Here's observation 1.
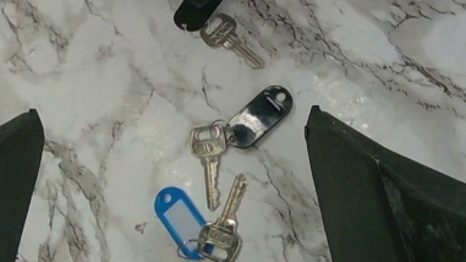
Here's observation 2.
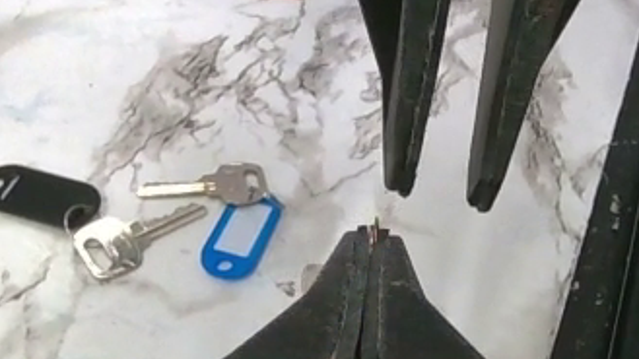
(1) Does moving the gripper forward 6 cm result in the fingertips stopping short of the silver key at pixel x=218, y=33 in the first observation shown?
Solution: yep
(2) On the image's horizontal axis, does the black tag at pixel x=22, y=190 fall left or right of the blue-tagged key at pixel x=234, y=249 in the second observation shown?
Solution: left
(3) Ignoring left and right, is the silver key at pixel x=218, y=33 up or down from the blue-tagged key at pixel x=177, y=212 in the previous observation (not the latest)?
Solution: up
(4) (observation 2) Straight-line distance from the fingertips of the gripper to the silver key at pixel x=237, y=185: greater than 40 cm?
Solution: nope
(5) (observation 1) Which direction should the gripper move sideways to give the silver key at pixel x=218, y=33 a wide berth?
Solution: left
